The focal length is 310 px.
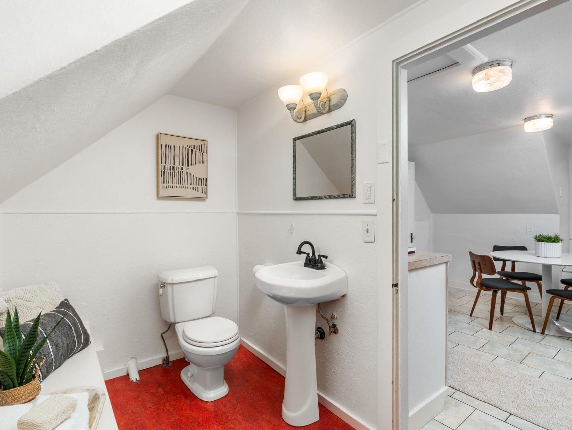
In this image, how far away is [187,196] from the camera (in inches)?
99.1

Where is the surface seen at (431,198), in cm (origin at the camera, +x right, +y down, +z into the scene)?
(229, -26, 481)

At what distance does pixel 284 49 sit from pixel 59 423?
1.91 m

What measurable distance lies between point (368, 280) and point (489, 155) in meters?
3.16

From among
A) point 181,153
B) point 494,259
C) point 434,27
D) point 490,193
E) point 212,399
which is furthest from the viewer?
point 490,193

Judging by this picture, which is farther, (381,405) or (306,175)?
(306,175)

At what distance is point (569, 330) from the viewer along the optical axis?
2955 mm

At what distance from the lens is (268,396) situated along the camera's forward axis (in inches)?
78.2

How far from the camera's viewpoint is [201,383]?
6.63ft

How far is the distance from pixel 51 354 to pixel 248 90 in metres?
2.03

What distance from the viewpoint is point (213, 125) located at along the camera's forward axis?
2.67 meters

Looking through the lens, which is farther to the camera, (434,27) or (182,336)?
(182,336)

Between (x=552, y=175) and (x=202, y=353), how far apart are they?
4238 millimetres

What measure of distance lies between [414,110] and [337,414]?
2.58 meters

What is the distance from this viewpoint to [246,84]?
2254 millimetres

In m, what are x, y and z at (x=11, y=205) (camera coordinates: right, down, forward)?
(-1.69, -0.06, 1.88)

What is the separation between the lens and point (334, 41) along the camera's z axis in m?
1.70

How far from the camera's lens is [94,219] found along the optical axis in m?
2.16

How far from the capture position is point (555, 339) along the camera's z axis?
2.83 m

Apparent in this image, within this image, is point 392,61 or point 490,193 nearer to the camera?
point 392,61

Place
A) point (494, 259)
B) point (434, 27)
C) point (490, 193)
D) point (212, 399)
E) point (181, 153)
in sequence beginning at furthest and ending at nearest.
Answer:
point (490, 193) > point (494, 259) > point (181, 153) > point (212, 399) > point (434, 27)

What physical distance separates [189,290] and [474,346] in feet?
8.14

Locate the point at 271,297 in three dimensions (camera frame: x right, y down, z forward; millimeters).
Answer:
(-77, 436, 1623)
